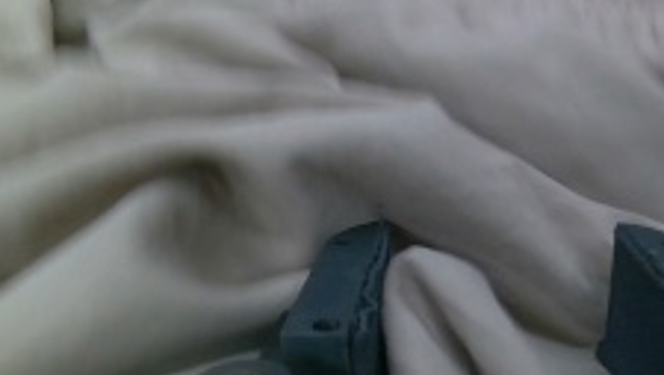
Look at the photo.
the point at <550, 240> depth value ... 10 centimeters
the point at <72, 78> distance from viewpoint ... 15 centimeters
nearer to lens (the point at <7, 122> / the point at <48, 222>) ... The point at <48, 222>
